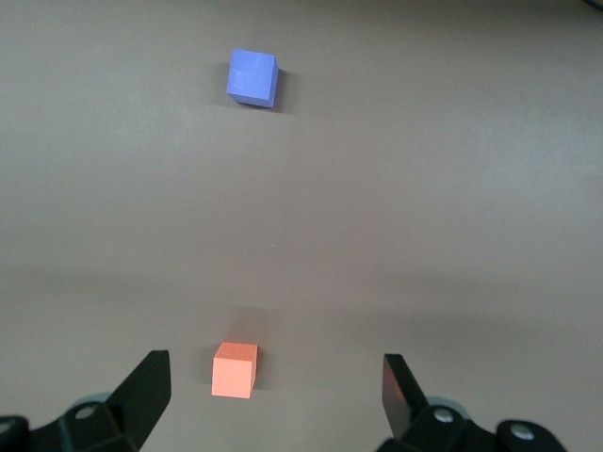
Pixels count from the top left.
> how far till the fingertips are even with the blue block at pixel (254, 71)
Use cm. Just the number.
37.1
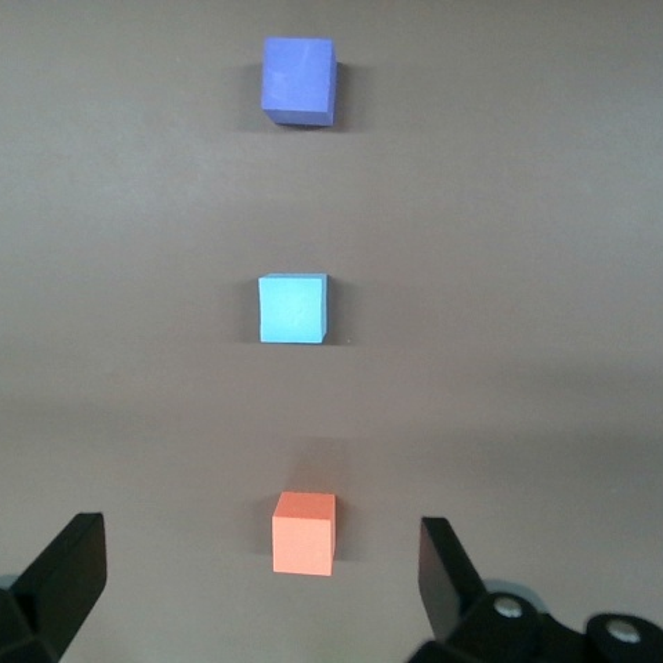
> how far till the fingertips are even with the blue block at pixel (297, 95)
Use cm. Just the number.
33.9
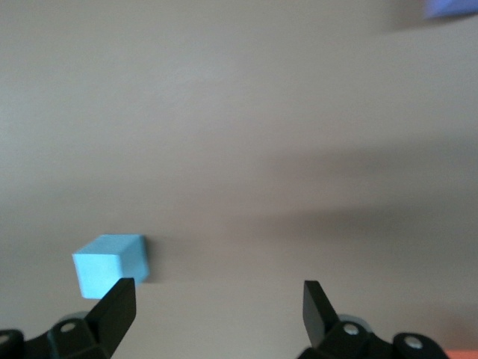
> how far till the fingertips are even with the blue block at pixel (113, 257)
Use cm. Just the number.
17.2
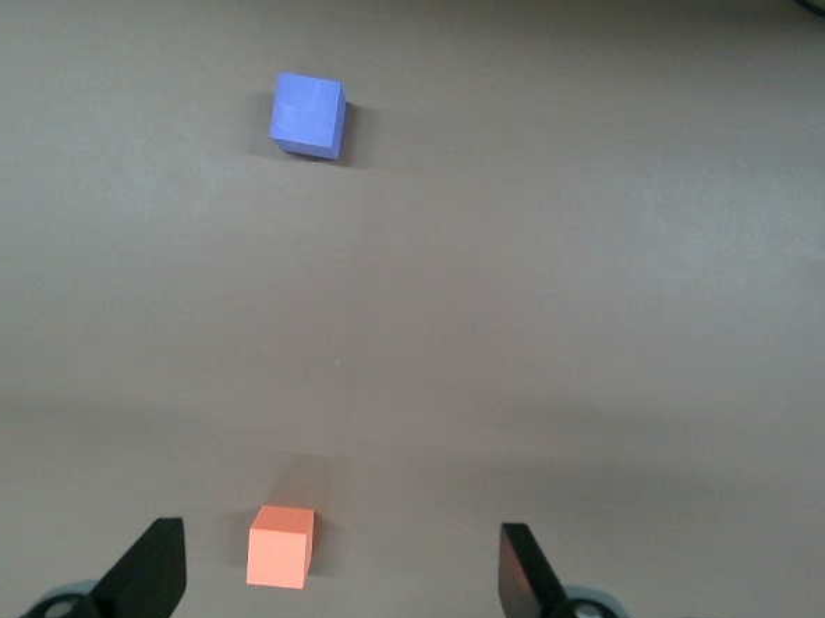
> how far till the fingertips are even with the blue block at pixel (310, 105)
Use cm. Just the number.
37.1
